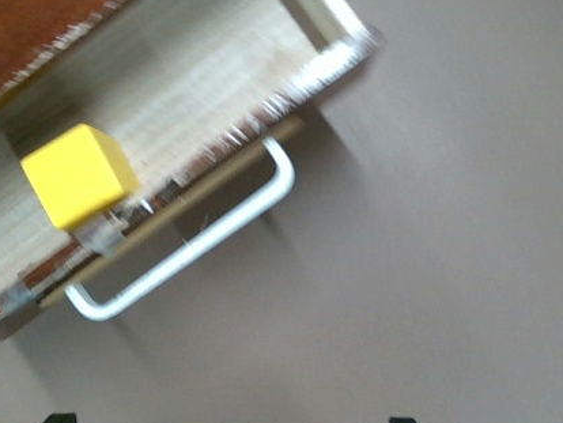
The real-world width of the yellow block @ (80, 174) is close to 0.06 m.
